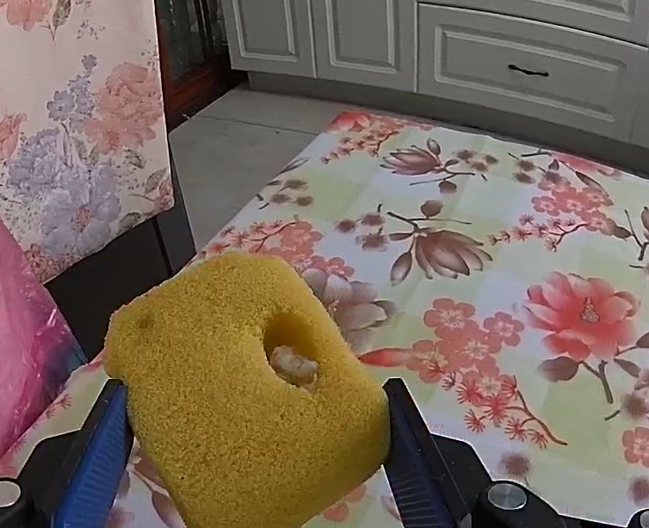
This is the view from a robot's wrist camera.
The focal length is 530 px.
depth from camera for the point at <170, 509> 0.223 metres or so.
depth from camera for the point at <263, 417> 0.107 metres or so.
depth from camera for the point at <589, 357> 0.275 metres or so.
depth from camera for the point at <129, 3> 0.567 metres or so.
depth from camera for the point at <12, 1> 0.430 metres or so.
